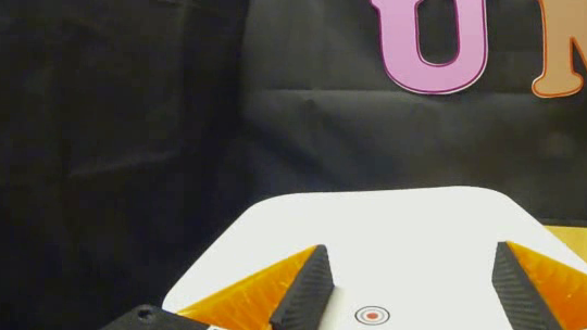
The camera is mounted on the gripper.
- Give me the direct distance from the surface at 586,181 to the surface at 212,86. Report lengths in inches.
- Roughly 36.6 inches
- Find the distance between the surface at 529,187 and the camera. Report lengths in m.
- Roughly 0.621 metres
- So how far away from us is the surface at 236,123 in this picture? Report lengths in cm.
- Roughly 97.1 centimetres
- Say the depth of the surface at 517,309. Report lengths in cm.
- Roughly 10.1 centimetres
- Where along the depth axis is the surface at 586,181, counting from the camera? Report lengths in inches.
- Roughly 21.0 inches
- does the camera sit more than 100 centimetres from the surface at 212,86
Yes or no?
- No
